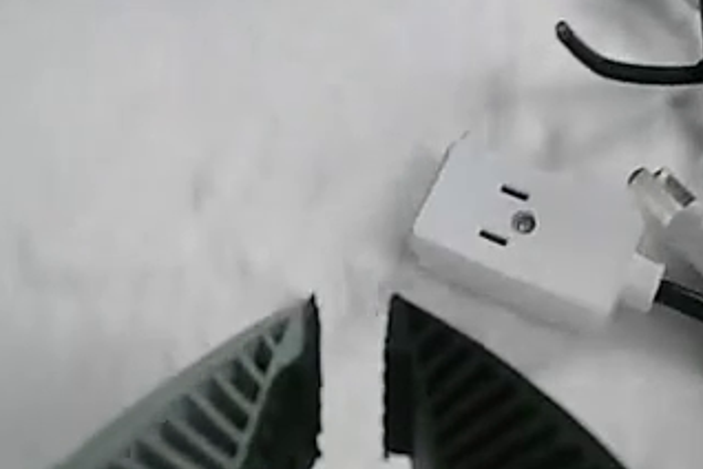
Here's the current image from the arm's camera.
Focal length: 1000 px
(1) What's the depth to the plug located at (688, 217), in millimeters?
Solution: Close to 222 mm.
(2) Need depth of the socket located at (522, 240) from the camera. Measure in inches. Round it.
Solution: 9 in.
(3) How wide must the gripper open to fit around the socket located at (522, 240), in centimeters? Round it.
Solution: Close to 3 cm.
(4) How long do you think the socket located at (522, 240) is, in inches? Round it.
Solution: I'd guess 2 in.
